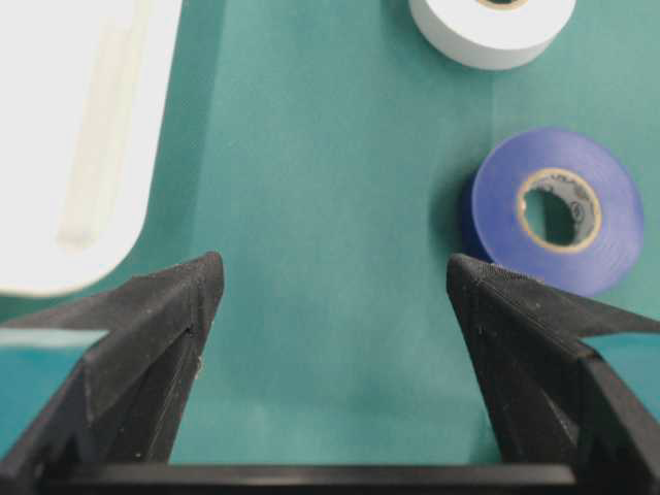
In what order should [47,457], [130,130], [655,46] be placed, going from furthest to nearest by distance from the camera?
[655,46] > [130,130] > [47,457]

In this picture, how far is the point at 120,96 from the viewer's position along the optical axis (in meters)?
0.279

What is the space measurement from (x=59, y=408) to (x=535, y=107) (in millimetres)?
268

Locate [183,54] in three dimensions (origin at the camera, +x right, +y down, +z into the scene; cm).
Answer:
(-6.0, -8.4, 28.9)

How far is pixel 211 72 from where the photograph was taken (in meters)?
0.289

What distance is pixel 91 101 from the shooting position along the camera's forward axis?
0.907 ft

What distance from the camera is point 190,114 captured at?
0.925 feet

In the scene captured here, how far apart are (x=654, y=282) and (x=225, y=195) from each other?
190 mm

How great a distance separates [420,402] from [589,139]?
0.436ft

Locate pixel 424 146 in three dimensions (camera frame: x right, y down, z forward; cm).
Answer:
(4.7, -4.3, 29.1)

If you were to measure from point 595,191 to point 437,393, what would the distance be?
0.351 ft

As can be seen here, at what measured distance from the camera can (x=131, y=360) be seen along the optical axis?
10.8 cm

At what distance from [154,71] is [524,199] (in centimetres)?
16.4

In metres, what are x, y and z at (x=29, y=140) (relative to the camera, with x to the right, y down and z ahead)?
(-0.119, -0.042, 0.269)

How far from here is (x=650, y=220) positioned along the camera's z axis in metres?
0.293

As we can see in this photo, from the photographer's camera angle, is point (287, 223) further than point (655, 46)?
No

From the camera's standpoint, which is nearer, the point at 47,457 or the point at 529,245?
the point at 47,457

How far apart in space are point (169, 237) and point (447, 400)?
129 mm

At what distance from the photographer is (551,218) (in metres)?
0.288

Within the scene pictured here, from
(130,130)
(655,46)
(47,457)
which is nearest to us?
(47,457)

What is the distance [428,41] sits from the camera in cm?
30.7

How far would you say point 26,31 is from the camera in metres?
0.282

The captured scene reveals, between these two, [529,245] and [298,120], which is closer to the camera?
[529,245]
